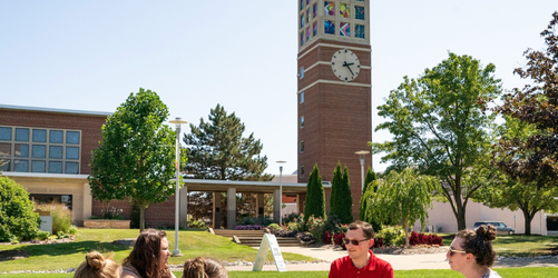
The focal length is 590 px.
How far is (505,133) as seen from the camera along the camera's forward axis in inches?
1414

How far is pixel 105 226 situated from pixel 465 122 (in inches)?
892

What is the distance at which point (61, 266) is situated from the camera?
64.9ft

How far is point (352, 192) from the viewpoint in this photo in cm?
4679

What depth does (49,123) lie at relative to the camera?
134 feet

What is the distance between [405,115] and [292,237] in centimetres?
1070

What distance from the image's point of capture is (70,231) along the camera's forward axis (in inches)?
1158

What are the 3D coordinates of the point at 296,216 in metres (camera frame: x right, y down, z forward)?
(1.28, 5.51, 41.62)

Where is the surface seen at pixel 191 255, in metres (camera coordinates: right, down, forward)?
(-3.54, 4.69, 23.66)

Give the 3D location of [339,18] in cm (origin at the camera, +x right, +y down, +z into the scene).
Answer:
(508, -1018, 4950)

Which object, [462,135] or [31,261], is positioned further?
[462,135]

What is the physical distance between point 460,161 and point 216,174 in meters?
28.1

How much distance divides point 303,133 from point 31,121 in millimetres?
21307

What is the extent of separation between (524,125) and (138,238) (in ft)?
103

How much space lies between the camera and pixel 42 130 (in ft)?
134

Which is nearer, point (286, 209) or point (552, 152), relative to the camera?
point (552, 152)

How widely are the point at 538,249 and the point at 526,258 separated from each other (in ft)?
12.8

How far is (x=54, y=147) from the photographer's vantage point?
4085 centimetres

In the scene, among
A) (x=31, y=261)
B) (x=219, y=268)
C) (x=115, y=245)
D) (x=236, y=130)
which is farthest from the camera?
(x=236, y=130)

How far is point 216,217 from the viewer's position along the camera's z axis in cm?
4940

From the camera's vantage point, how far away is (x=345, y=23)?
49.7 m

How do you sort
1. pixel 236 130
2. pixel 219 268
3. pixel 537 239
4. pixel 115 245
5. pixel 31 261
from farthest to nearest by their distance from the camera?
1. pixel 236 130
2. pixel 537 239
3. pixel 115 245
4. pixel 31 261
5. pixel 219 268
